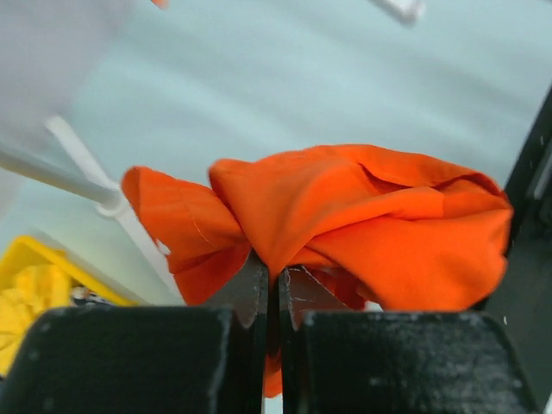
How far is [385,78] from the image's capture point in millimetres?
542

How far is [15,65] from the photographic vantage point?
18.60 inches

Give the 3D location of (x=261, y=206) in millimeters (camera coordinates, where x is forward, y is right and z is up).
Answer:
(134, -7, 1)

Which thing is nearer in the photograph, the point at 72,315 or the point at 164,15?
the point at 72,315

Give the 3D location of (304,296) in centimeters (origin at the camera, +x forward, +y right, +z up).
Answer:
(8.5, 0.6, -2.2)

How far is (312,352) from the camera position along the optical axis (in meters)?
0.033

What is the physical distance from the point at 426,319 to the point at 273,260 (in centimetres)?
8.1

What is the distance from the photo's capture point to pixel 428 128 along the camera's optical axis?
524 mm

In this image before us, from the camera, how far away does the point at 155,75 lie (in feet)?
1.900

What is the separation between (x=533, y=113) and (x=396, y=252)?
1.783 feet

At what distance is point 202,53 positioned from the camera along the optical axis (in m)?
0.578

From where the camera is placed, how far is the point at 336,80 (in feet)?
1.801

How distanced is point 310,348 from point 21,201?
2.257 ft

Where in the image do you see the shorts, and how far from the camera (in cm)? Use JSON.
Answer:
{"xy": [371, 220], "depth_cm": 13.5}

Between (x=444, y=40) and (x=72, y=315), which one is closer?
(x=72, y=315)

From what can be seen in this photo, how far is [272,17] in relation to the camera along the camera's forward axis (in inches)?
22.72

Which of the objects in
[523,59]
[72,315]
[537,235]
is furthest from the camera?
[523,59]

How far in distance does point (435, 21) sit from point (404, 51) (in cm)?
7.3
